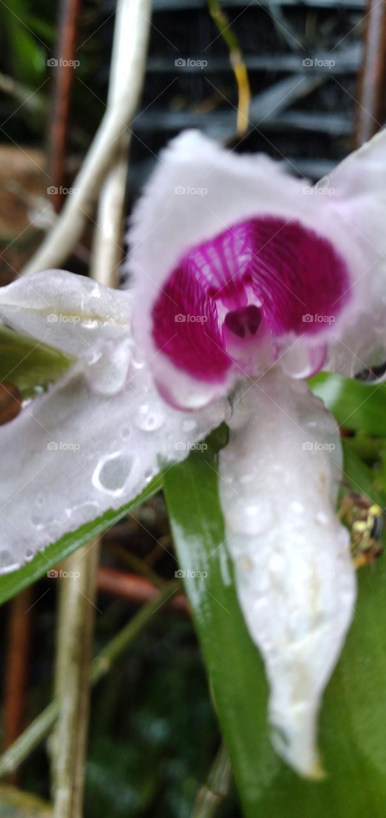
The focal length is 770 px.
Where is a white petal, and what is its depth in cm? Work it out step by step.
Pixel: (288, 552)
Opposite edges: (272, 372), (307, 774)
Size in pixels = sqrt((307 - 272)^2 + (774 - 372)^2) = 404 px
True size ≈ 4.0 cm
Distance from the camera = focal length * true size / size in pixels = 770 * 4.0 / 404 = 7.6 cm
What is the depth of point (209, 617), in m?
0.078
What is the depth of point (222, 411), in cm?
8.5
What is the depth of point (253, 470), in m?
0.081
